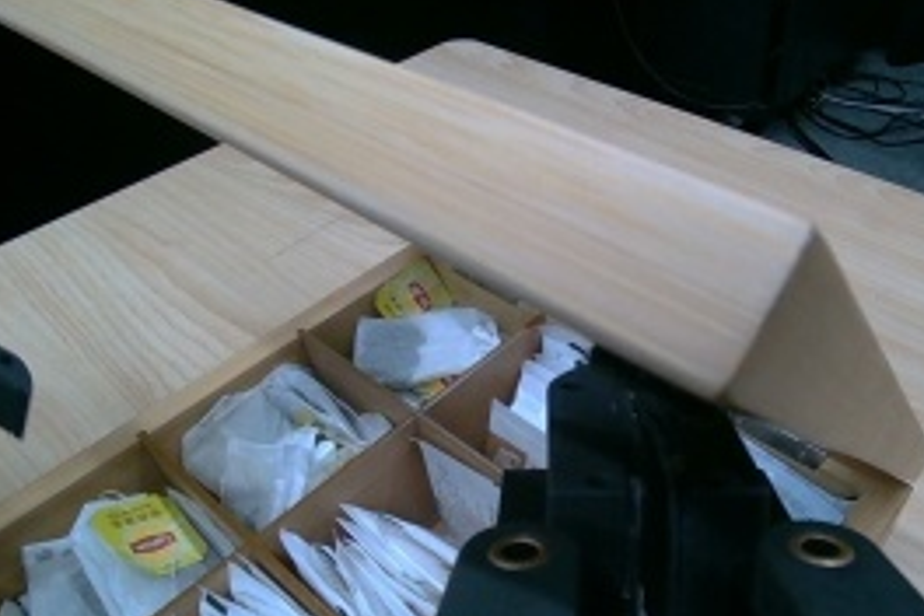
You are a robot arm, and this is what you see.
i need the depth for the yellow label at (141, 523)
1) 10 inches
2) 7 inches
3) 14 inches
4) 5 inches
1
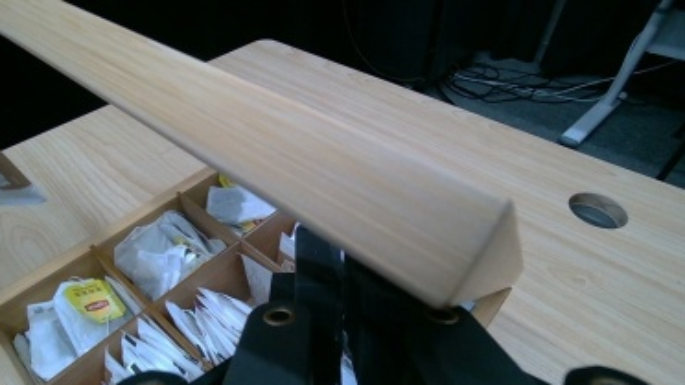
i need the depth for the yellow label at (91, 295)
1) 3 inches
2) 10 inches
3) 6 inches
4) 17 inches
2
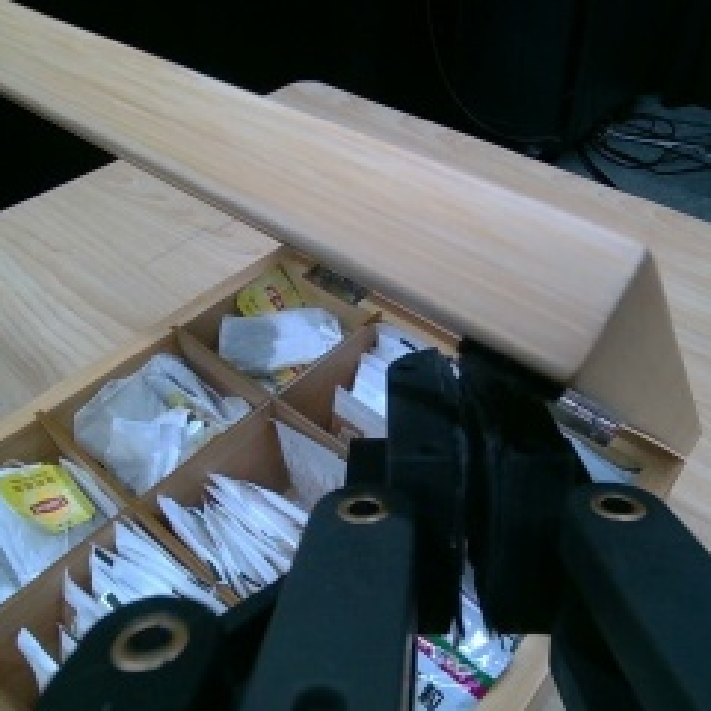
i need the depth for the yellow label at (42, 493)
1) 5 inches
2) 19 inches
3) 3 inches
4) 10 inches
4
